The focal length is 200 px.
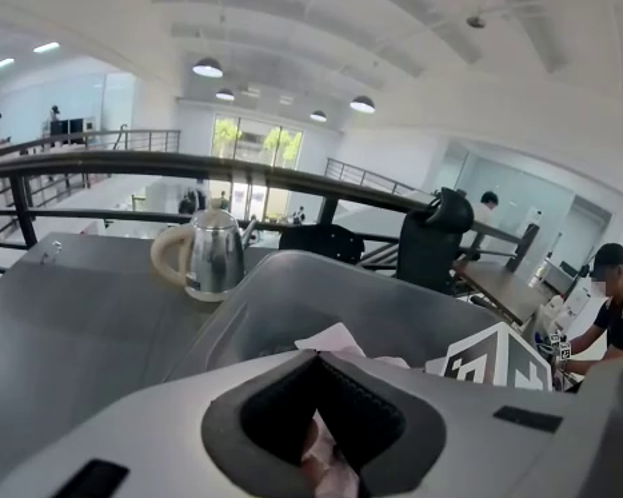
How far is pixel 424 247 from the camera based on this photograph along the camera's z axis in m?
0.760

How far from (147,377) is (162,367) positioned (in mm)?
30

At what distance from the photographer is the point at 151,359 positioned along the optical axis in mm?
274

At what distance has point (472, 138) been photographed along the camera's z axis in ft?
8.746

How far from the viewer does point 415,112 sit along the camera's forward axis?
3.757 metres

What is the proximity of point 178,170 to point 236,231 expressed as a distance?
397mm

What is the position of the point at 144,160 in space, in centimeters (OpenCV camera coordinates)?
(-56.0, -29.6, 53.3)

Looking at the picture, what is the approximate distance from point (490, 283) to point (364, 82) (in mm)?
5650

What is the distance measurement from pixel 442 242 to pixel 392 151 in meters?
4.708

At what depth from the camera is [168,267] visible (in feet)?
1.234

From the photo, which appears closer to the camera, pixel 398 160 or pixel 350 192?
pixel 350 192

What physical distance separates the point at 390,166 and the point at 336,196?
4725 mm

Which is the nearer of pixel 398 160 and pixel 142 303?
pixel 142 303

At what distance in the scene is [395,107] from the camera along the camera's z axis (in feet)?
14.051

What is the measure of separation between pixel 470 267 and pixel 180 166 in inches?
67.51

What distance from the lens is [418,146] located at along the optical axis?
3855 mm

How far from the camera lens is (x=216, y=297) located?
1.413 ft

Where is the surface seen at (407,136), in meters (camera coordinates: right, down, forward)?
(2.239, -2.637, 4.095)

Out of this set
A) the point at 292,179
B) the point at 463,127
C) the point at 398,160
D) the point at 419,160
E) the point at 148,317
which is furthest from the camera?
the point at 398,160

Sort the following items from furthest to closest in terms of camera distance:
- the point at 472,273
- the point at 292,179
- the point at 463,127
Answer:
1. the point at 463,127
2. the point at 472,273
3. the point at 292,179

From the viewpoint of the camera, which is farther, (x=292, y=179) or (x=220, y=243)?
(x=292, y=179)

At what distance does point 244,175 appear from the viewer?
26.41 inches

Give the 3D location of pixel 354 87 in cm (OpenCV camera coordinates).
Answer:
(117.8, -453.8, 469.4)
